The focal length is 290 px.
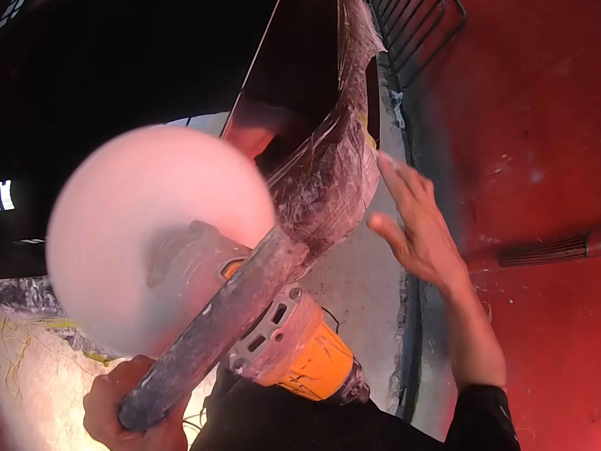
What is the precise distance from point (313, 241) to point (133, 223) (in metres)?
0.41

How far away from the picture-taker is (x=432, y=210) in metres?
0.32

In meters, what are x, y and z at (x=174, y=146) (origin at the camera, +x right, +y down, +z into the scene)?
(-0.111, -0.073, 0.235)

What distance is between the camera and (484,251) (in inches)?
49.20

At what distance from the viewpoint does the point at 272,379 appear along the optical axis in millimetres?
201

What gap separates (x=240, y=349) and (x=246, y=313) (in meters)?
0.08

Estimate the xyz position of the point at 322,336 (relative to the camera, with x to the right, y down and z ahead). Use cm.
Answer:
(2.1, 9.9, 24.4)

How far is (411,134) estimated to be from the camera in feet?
7.17

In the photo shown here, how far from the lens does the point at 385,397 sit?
1417 mm

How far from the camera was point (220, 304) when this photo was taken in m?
0.12

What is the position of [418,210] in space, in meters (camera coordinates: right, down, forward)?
(0.135, -0.019, 0.311)

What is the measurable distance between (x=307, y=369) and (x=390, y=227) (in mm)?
176

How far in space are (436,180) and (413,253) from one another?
5.827 feet

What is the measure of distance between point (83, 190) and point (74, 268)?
7.1 centimetres

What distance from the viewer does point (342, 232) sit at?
64.5 cm

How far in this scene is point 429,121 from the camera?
1883mm

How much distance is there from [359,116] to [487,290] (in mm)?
1211

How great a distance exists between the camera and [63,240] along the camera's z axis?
0.622 ft
